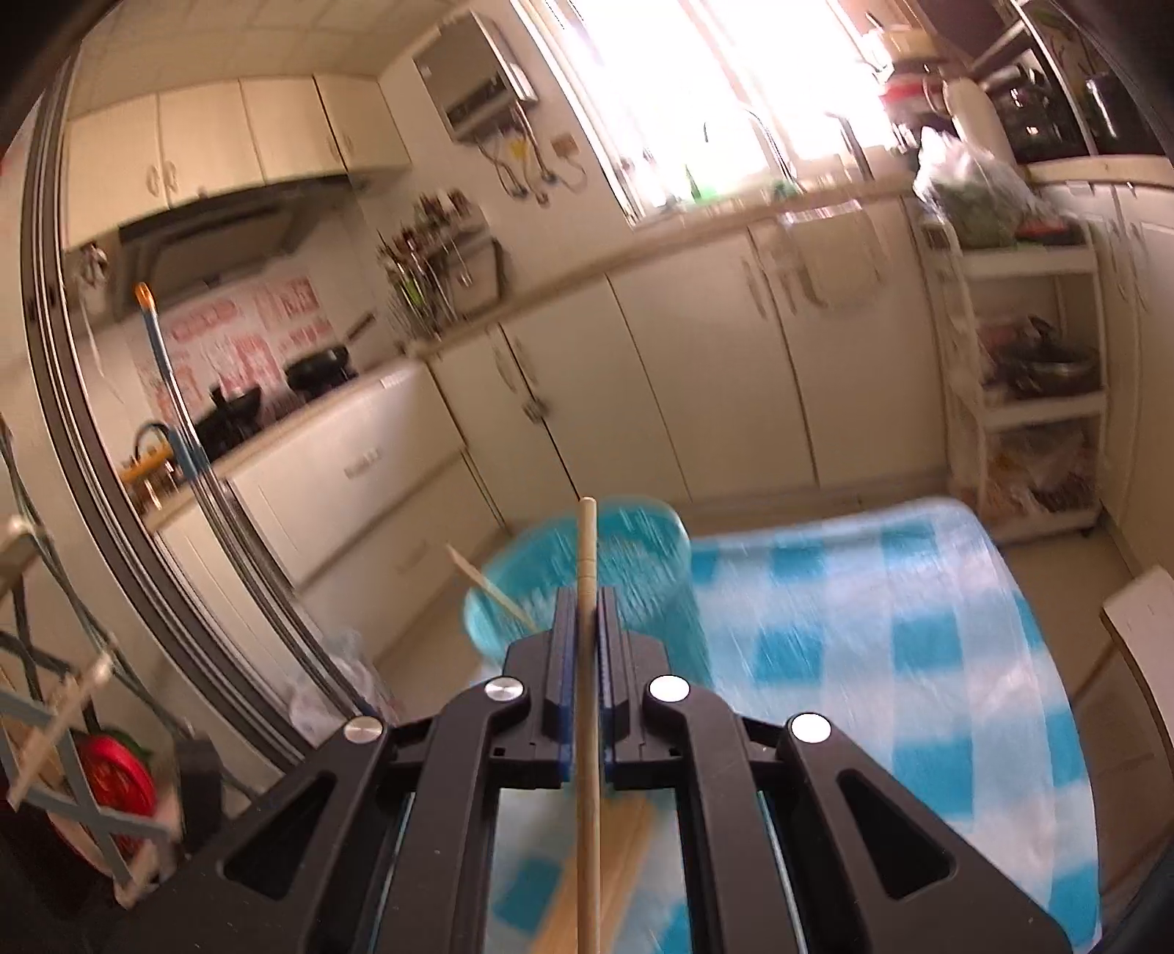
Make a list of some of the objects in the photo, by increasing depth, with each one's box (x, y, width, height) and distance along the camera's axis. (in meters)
- teal plastic basket: [464, 500, 248, 186]; 0.290 m
- clear plastic bag: [288, 629, 111, 117]; 0.686 m
- metal cooking pot: [210, 385, 52, 39]; 1.043 m
- black frying pan: [285, 345, 64, 47]; 1.298 m

